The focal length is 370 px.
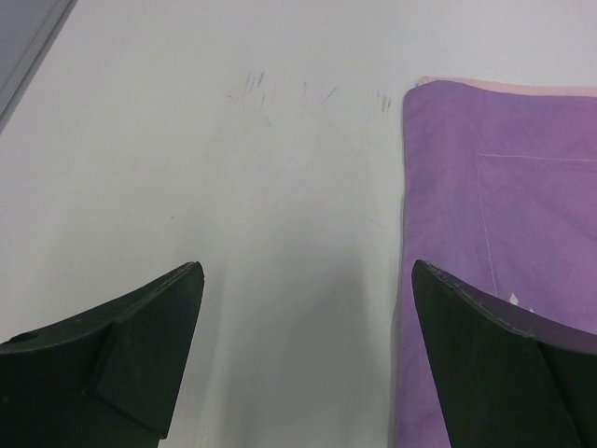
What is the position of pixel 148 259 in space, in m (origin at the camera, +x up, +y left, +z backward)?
(-0.020, 0.086, -0.203)

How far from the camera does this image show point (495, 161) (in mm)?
221

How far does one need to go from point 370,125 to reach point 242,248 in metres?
0.116

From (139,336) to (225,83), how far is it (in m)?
0.209

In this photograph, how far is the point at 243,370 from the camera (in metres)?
0.176

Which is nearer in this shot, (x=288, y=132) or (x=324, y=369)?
(x=324, y=369)

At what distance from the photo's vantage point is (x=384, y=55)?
0.266m

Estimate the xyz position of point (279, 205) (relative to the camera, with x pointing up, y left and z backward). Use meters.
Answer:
(0.011, 0.014, -0.215)

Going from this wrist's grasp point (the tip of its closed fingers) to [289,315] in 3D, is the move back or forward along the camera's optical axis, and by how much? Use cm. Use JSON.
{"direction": "forward", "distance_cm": 3.8}

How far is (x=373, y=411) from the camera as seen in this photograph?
167mm

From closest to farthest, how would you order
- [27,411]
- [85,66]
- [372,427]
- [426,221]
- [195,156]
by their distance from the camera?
[27,411] → [372,427] → [426,221] → [195,156] → [85,66]

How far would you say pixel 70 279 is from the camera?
0.199m

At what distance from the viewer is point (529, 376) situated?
7.0 centimetres

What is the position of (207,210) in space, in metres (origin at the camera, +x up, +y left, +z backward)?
(0.008, 0.056, -0.215)

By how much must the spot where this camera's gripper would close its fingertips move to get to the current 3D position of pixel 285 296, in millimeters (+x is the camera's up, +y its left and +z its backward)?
(-18, 10, -42)

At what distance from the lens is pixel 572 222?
0.665 feet

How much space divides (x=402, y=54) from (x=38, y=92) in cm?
26.7

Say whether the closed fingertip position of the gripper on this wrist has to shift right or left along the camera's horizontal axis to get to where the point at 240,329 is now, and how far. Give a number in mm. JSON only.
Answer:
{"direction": "left", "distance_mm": 33}

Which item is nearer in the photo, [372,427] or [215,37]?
[372,427]

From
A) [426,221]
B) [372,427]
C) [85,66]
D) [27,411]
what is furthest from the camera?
[85,66]

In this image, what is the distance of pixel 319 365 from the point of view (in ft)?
0.579

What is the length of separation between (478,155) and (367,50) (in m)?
0.114

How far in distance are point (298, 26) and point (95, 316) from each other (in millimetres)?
268

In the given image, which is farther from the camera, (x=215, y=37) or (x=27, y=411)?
(x=215, y=37)

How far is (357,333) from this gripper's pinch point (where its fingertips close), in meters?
0.055

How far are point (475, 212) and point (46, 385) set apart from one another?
206 millimetres

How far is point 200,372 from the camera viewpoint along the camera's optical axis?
17.7 cm
